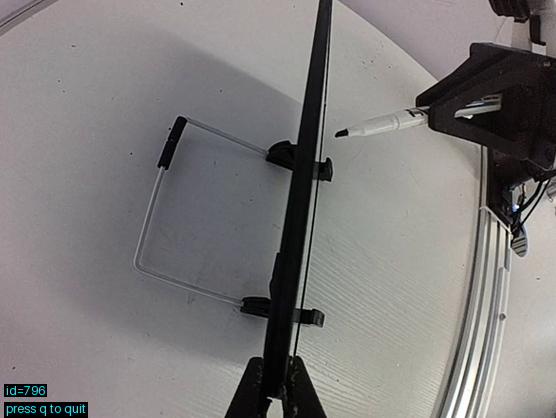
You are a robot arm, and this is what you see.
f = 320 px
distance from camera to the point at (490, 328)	37.1 cm
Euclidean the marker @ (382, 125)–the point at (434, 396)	33.5 cm
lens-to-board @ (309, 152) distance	8.9 cm
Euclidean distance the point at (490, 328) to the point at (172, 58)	55.1 cm
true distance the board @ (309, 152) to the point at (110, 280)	21.8 cm
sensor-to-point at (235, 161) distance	32.1 cm
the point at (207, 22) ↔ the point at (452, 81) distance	34.7 cm
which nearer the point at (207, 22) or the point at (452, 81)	the point at (452, 81)
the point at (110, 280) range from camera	23.4 cm
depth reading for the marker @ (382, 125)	16.2 cm
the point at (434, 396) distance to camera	31.0 cm
